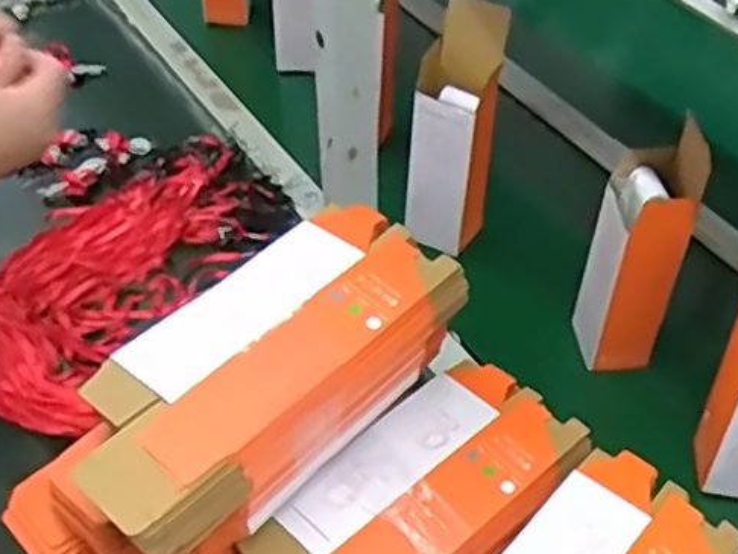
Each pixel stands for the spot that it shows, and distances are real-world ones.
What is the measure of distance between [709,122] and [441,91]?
764mm

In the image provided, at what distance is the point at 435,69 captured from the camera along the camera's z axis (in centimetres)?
83.5

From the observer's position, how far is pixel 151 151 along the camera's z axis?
1037mm

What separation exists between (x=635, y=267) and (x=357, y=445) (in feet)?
0.875

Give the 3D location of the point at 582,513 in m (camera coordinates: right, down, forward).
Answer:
(0.144, 0.160, 0.588)

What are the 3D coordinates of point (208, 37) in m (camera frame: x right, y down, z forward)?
(-0.223, -0.336, 1.287)

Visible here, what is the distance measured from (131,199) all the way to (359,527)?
49.0cm

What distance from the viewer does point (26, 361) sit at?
76.6 cm

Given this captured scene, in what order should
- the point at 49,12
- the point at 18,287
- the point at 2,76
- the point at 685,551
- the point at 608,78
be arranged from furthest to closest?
the point at 608,78 → the point at 49,12 → the point at 18,287 → the point at 2,76 → the point at 685,551

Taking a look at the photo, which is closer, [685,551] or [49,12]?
[685,551]

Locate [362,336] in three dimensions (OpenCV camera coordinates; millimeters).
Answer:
(-4, 39, 580)

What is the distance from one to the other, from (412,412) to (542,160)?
58.0 centimetres

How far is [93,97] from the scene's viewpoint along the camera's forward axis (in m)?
1.150

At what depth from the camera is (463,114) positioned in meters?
0.814

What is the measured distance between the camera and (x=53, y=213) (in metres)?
0.948

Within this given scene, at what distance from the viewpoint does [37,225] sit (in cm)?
94.1

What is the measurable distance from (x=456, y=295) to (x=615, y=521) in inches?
7.50

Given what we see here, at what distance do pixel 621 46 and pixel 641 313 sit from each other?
48.49 inches

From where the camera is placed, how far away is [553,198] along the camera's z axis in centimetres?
117.5

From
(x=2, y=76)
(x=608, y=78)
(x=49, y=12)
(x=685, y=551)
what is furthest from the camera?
(x=608, y=78)

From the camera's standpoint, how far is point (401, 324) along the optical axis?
1.951ft

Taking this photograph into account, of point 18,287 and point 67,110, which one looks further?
point 67,110

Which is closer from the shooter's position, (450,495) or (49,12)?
(450,495)
